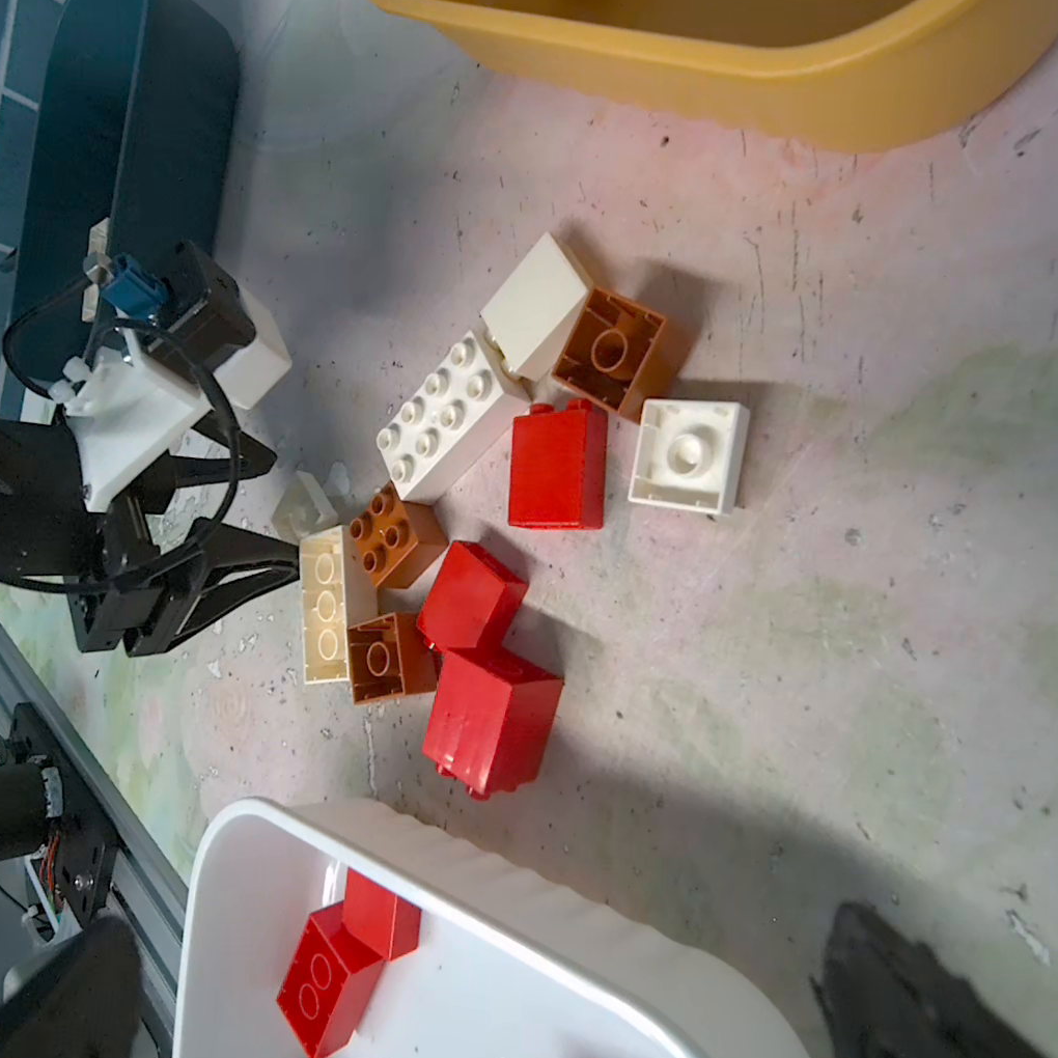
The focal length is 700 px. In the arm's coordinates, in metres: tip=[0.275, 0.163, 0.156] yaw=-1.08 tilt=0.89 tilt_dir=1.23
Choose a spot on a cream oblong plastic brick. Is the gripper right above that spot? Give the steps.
Cream oblong plastic brick: at (448, 424)
Where the gripper would land: (784, 782)
Error right in the picture ≈ -0.117 m
Error up in the picture ≈ 0.119 m
Picture right, in the arm's axes = (cos(yaw), sin(yaw)) = (cos(-1.08), sin(-1.08)) = (0.471, -0.882)
Picture up, in the arm's axes = (-sin(yaw), cos(yaw)) = (0.882, 0.471)
Move = error right * picture right + error up * picture up = -0.117 * (0.471, -0.882) + 0.119 * (0.882, 0.471) = (0.050, 0.159) m
Target = tip + move = (0.275, 0.163) + (0.050, 0.159) = (0.325, 0.322) m
Length of the move = sqrt(0.050^2 + 0.159^2) = 0.167 m
Lined up (within 0.02 m)? 0.167 >= 0.02, so no
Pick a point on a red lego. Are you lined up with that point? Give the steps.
Red lego: at (497, 696)
Where the gripper would land: (784, 782)
Error right in the picture ≈ -0.082 m
Error up in the picture ≈ 0.020 m
Picture right, in the arm's axes = (cos(yaw), sin(yaw)) = (cos(-1.08), sin(-1.08)) = (0.471, -0.882)
Picture up, in the arm's axes = (-sin(yaw), cos(yaw)) = (0.882, 0.471)
Move = error right * picture right + error up * picture up = -0.082 * (0.471, -0.882) + 0.020 * (0.882, 0.471) = (-0.021, 0.082) m
Target = tip + move = (0.275, 0.163) + (-0.021, 0.082) = (0.254, 0.245) m
Length of the move = sqrt((-0.021)^2 + 0.082^2) = 0.085 m
Lined up (within 0.02 m)? 0.085 >= 0.02, so no
